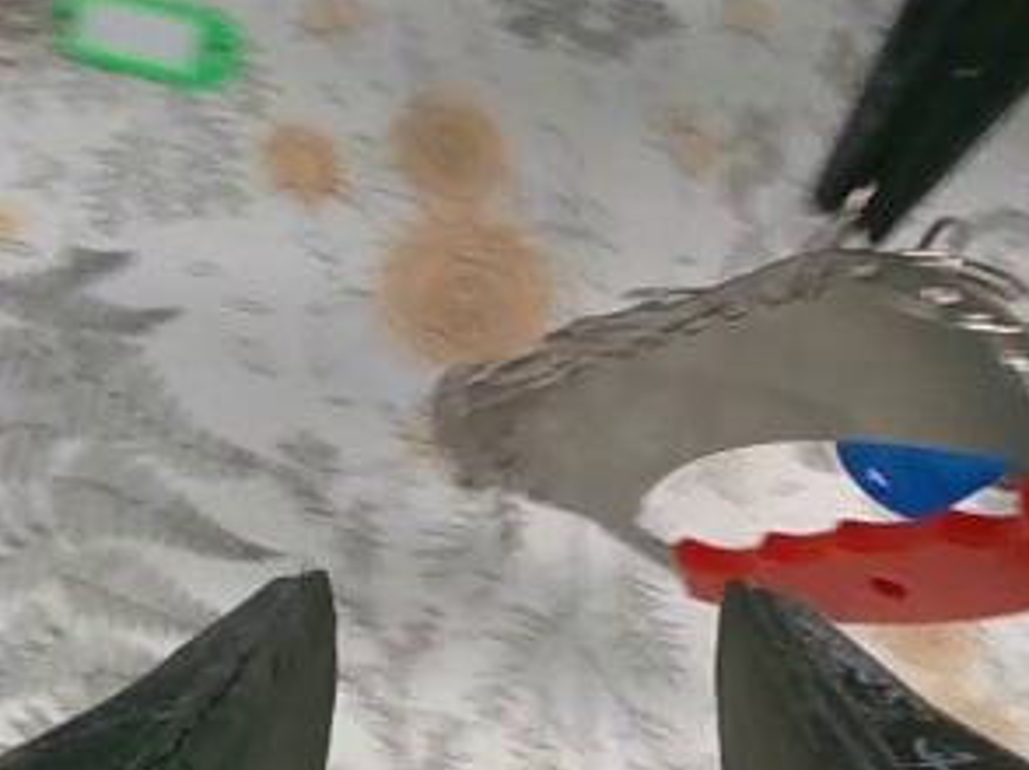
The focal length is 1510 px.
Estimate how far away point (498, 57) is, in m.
0.41
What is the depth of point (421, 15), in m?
0.41
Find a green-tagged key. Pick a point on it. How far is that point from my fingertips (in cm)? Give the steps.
Where the fingertips would meet: at (513, 622), depth ≈ 14.9 cm
Green-tagged key: at (162, 40), depth ≈ 39.6 cm
Ahead = object depth - fingertip depth = 39.6 - 14.9 = 24.7 cm
Right of the fingertips ≈ -9.6 cm
Down from the fingertips ≈ -12.2 cm
Straight-line distance = √(ahead² + right² + down²) = √(24.7² + (-9.6)² + (-12.2)²) = 29.2 cm
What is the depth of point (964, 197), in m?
0.42
